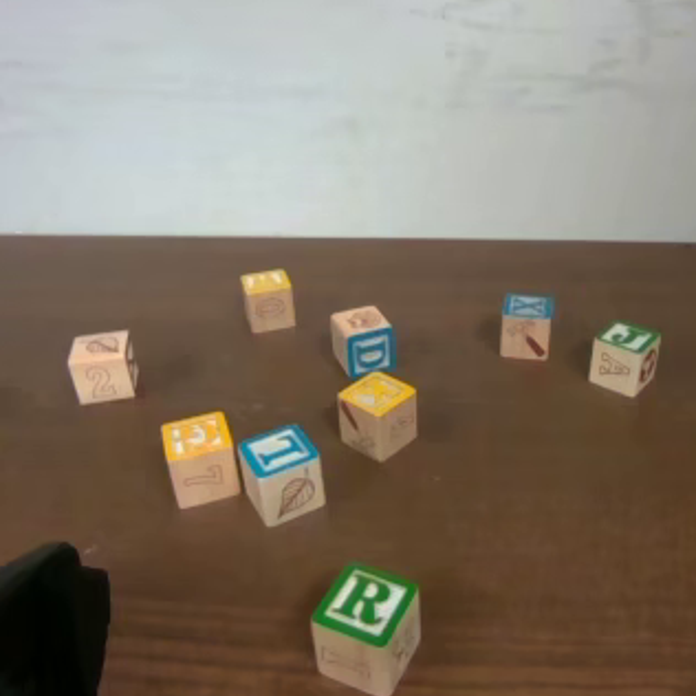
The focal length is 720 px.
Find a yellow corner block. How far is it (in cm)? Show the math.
Location: (192, 437)
Opposite edges: (163, 444), (227, 428)
Apparent span = √((227 − 163)² + (444 − 428)²) = 66 px
Physical span ≈ 3.0 cm
Distance = focal length × physical span / apparent span = 720 × 3.0 / 66 = 32.7 cm
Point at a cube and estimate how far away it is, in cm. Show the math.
Location: (280, 461)
Opposite edges: (268, 432), (296, 515)
Apparent span = √((296 − 268)² + (515 − 432)²) = 88 px
Physical span ≈ 4.1 cm
Distance = focal length × physical span / apparent span = 720 × 4.1 / 88 = 33.5 cm
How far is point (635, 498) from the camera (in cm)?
34.9
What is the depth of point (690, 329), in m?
0.492
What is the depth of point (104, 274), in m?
0.566
